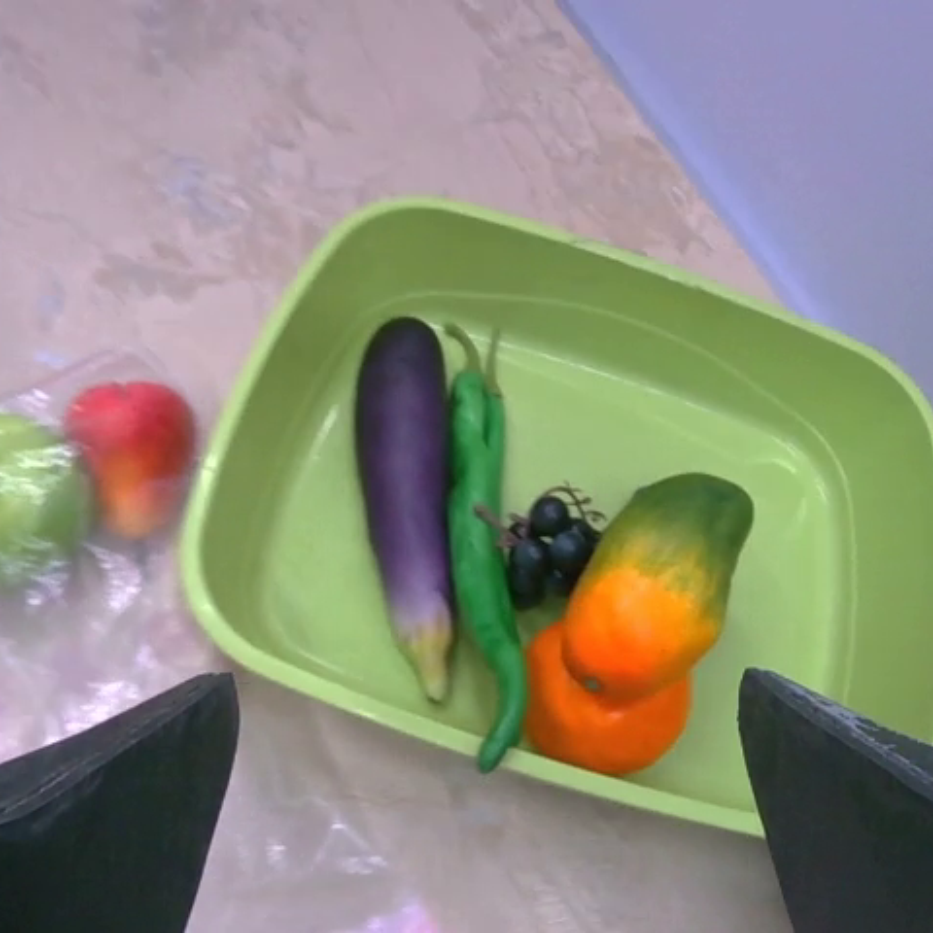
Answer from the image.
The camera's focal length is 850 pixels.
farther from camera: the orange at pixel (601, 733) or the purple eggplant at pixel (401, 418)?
the purple eggplant
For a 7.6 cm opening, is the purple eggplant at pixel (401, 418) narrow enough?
yes
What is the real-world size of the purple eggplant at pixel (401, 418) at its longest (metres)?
0.184 m
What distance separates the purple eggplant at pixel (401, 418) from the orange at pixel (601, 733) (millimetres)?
183 mm
